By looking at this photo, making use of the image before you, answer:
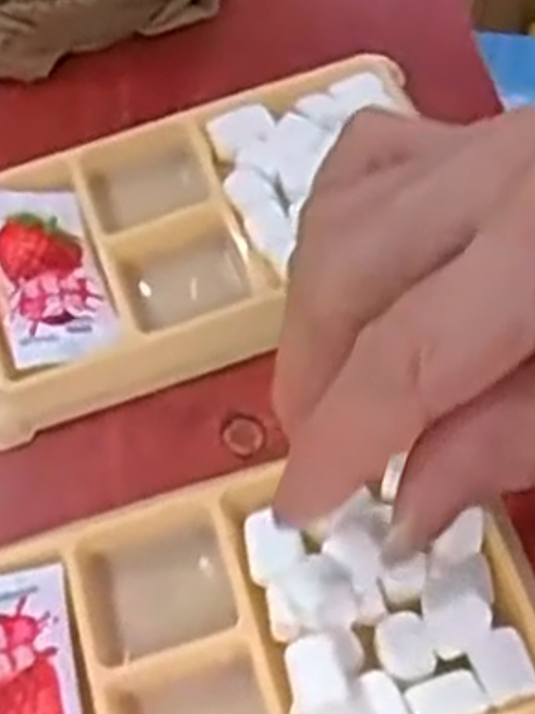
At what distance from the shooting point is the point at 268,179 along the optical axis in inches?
13.20

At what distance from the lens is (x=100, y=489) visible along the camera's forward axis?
0.31 meters

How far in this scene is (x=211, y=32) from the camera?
1.253 feet

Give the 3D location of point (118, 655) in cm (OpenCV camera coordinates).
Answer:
(-3.2, 6.3, 27.8)

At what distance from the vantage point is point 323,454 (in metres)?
0.24

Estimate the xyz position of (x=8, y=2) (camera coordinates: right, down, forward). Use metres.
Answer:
(-0.077, -0.104, 0.364)

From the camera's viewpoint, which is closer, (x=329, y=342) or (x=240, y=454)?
(x=329, y=342)

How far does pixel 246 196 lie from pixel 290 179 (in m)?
0.01

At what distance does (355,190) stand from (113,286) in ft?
0.30

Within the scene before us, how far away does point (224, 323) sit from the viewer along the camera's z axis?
31.5 cm

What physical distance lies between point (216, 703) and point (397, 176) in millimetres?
120

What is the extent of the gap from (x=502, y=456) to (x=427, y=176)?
0.06 metres

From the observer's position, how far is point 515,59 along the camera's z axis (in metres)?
0.57

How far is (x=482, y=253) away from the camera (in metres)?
0.22

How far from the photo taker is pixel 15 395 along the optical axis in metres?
0.31

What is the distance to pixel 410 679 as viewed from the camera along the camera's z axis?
268 millimetres

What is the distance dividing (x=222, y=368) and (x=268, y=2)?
0.446ft

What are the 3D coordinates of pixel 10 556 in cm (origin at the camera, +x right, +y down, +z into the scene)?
(-5.8, 4.4, 28.9)

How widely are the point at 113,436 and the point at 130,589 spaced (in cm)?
4.0
